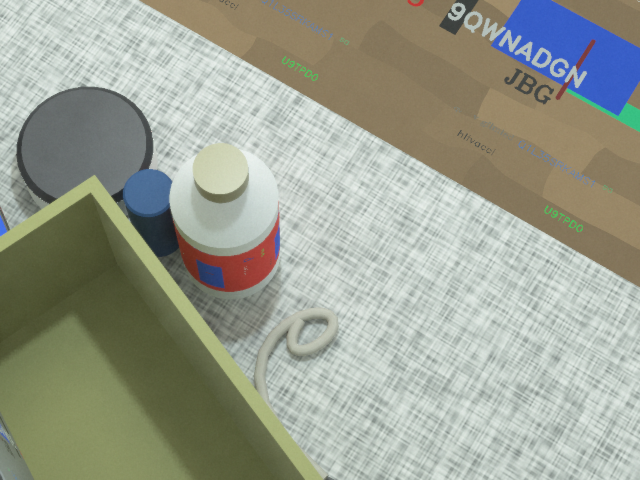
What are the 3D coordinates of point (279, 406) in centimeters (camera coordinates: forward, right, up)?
(83.0, -2.4, -10.1)

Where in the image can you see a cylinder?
(151,210)

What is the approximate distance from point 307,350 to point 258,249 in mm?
81

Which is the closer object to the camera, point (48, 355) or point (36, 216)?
point (36, 216)

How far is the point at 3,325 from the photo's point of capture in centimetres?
82.0

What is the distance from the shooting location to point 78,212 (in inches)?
29.85

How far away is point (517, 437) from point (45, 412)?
28.4 cm

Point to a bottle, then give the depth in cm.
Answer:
(227, 221), 75.6 cm

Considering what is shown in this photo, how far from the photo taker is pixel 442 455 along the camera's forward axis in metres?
0.821

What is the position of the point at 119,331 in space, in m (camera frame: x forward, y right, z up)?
(0.842, -0.123, -0.056)

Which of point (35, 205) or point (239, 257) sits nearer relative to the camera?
point (239, 257)

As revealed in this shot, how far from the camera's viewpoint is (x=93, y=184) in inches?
29.49

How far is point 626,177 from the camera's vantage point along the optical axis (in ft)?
5.551

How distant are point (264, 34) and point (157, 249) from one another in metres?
0.944

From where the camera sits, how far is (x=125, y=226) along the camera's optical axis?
2.431ft

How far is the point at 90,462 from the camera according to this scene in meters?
0.813

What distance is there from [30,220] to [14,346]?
12.6 centimetres

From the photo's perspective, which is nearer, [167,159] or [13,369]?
[13,369]

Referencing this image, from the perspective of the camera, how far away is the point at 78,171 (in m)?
0.844
